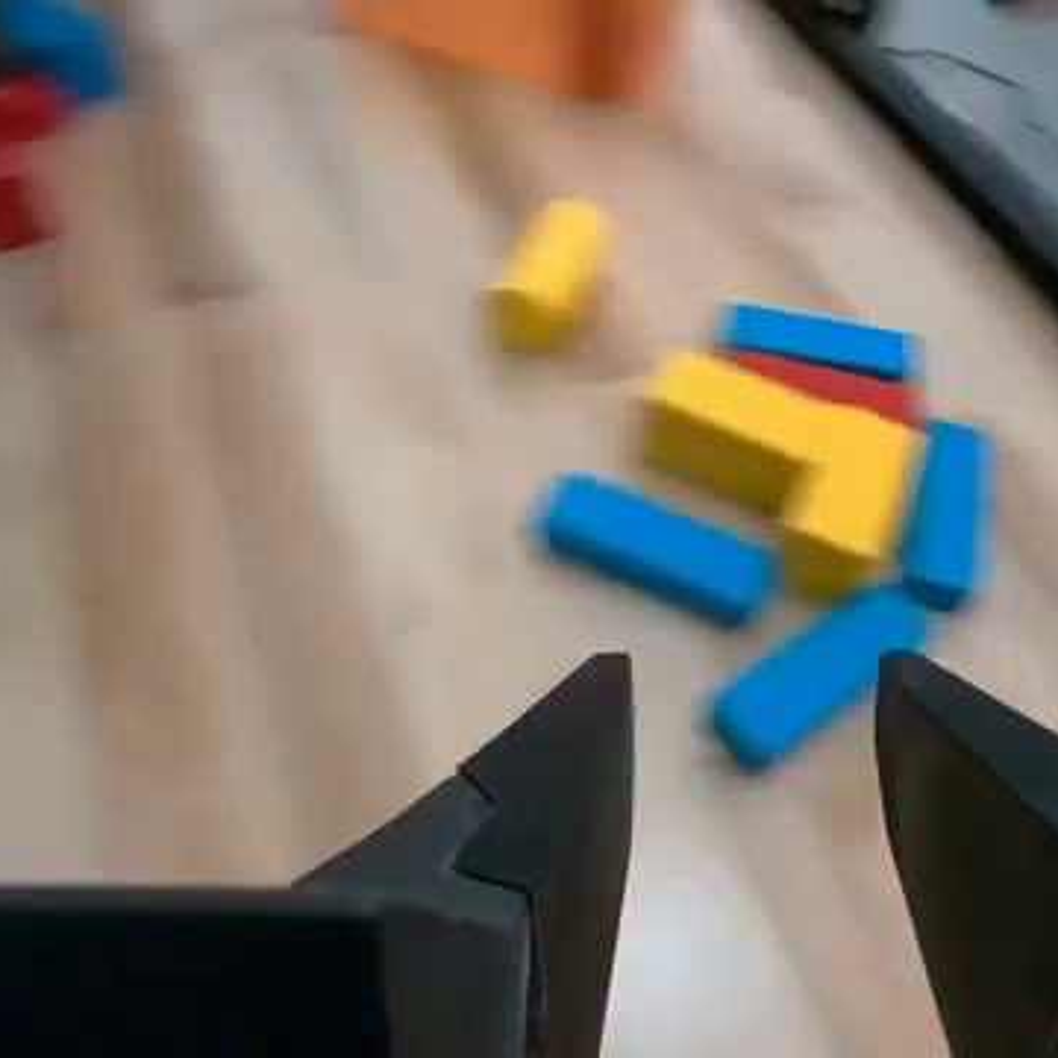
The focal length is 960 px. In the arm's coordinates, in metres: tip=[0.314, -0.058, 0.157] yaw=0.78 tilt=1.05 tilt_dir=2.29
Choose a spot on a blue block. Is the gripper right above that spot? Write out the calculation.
Blue block: pixel (783, 700)
Going straight down, the gripper lands at: (629, 1029)
Gap right in the image ~ 0.041 m
Gap up in the image ~ 0.084 m
Image right, in the arm's axes = (cos(yaw), sin(yaw)) = (cos(0.78), sin(0.78)) = (0.711, 0.703)
Image up, in the arm's axes = (-sin(yaw), cos(yaw)) = (-0.703, 0.711)
Move = gap right * image right + gap up * image up = 0.041 * (0.711, 0.703) + 0.084 * (-0.703, 0.711) = (-0.030, 0.089) m
Target = tip + move = (0.314, -0.058) + (-0.030, 0.089) = (0.284, 0.031) m
Length of the move = sqrt((-0.030)**2 + 0.089**2) = 0.094 m
Lined up (within 0.02 m)? 0.094 >= 0.02, so no
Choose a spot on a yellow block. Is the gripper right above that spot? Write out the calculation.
Yellow block: pixel (556, 265)
Going straight down, the gripper lands at: (629, 1029)
Gap right in the image ~ -0.038 m
Gap up in the image ~ 0.252 m
Image right, in the arm's axes = (cos(yaw), sin(yaw)) = (cos(0.78), sin(0.78)) = (0.711, 0.703)
Image up, in the arm's axes = (-sin(yaw), cos(yaw)) = (-0.703, 0.711)
Move = gap right * image right + gap up * image up = -0.038 * (0.711, 0.703) + 0.252 * (-0.703, 0.711) = (-0.204, 0.152) m
Target = tip + move = (0.314, -0.058) + (-0.204, 0.152) = (0.110, 0.094) m
Length of the move = sqrt((-0.204)**2 + 0.152**2) = 0.254 m
Lined up (within 0.02 m)? 0.254 >= 0.02, so no
